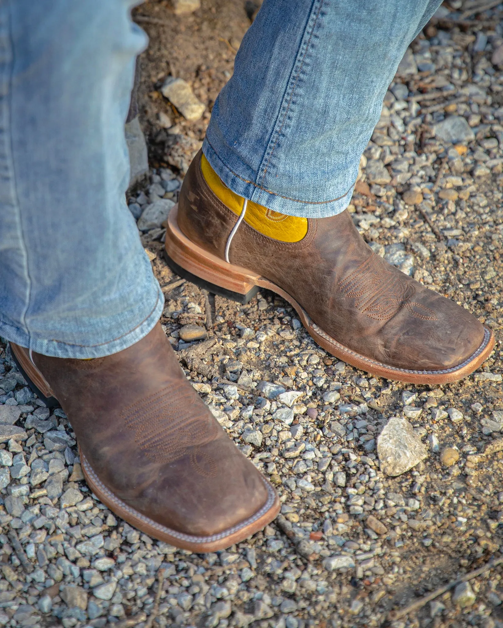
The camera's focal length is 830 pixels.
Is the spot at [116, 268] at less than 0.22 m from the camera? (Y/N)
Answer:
N
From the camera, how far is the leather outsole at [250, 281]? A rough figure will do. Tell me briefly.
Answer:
Roughly 0.73 m.
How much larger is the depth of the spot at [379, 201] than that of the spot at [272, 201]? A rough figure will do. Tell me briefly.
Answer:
By about 0.22 m.
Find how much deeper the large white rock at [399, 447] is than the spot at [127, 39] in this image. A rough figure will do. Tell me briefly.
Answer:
Close to 0.17 m.
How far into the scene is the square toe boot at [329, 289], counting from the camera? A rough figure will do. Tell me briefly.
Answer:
Looks like 0.69 m.
